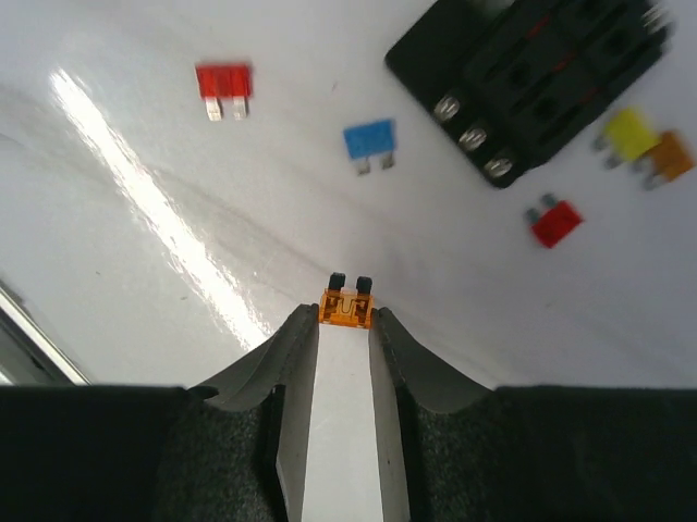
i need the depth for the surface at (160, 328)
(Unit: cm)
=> 18.9 centimetres.
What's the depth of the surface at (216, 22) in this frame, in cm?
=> 15.5 centimetres.
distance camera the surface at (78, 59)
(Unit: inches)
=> 6.2 inches.
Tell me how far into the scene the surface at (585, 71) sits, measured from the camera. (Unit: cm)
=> 14.5 centimetres.
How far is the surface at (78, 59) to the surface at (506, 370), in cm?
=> 22.0 centimetres.
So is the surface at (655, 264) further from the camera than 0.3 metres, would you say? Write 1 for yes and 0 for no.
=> 0
